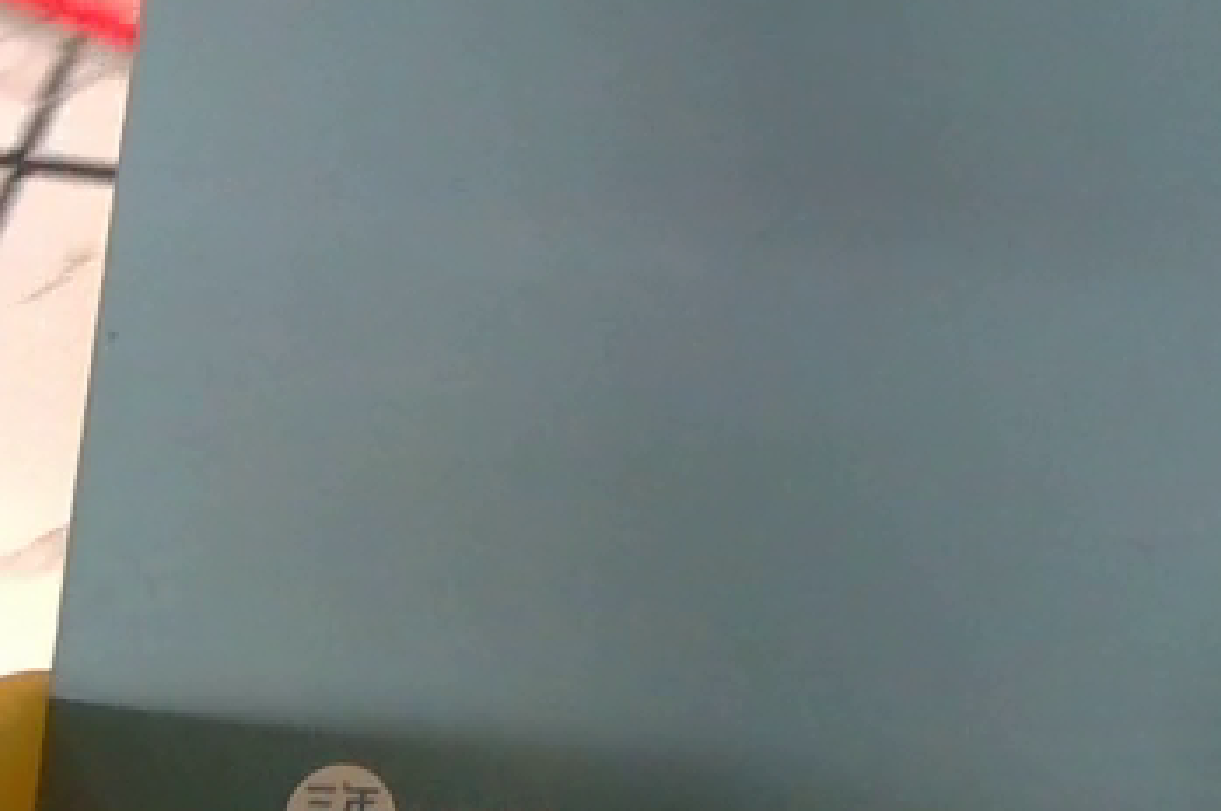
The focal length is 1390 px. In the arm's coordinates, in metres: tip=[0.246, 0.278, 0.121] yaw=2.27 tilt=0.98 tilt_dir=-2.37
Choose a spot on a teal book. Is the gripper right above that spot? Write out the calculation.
Teal book: at (774, 190)
Spot straight below the gripper: (764, 744)
Error right in the picture ≈ 0.003 m
Error up in the picture ≈ 0.033 m
Picture right, in the arm's axes = (cos(yaw), sin(yaw)) = (cos(2.27), sin(2.27)) = (-0.644, 0.765)
Picture up, in the arm's axes = (-sin(yaw), cos(yaw)) = (-0.765, -0.644)
Move = error right × picture right + error up × picture up = 0.003 × (-0.644, 0.765) + 0.033 × (-0.765, -0.644) = (-0.027, -0.019) m
New position = tip + move = (0.246, 0.278) + (-0.027, -0.019) = (0.219, 0.259) m
Length of the move = √((-0.027)² + (-0.019)²) = 0.033 m
Lined up (within 0.02 m)? 0.033 ≥ 0.02, so no
